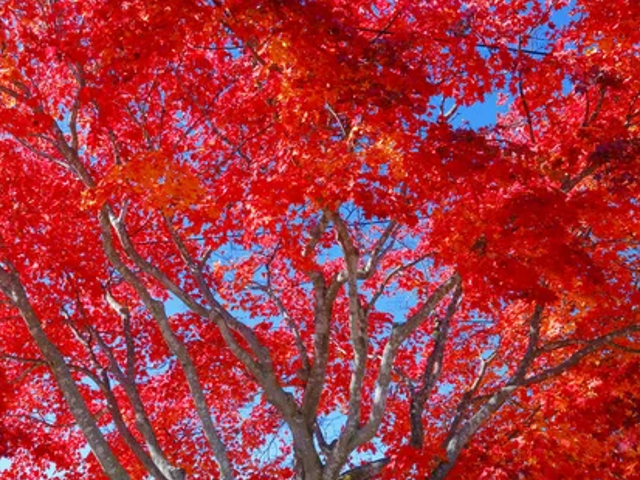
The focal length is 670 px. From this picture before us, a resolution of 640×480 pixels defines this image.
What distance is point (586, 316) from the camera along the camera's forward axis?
1065 cm

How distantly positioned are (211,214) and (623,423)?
693 centimetres

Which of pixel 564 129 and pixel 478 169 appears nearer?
pixel 478 169

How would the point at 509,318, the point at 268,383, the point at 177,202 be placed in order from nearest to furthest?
the point at 177,202, the point at 268,383, the point at 509,318

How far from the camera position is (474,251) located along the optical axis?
884 cm

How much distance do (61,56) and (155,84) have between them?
2134 mm

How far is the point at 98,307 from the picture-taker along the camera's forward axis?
12.6 metres

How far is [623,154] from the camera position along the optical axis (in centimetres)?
833

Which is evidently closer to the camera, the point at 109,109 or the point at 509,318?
the point at 109,109

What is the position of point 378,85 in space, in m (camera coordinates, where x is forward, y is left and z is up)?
(8.13, -0.70, 1.84)

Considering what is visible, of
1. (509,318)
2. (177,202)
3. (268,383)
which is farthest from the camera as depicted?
(509,318)

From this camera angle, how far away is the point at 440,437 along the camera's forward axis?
13062 millimetres

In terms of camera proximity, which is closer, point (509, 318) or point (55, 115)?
point (55, 115)

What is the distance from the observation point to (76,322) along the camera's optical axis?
1208 centimetres

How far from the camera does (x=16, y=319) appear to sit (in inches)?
474

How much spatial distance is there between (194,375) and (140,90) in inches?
176

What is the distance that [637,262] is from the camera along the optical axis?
11.2 meters

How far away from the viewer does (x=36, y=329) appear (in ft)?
30.0

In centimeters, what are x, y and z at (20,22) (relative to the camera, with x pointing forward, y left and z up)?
(893, 403, 293)

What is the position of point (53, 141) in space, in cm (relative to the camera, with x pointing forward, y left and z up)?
(922, 372, 137)

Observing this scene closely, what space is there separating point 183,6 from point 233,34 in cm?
105

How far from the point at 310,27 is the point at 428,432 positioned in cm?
974

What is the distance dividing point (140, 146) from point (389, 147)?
4.74 m
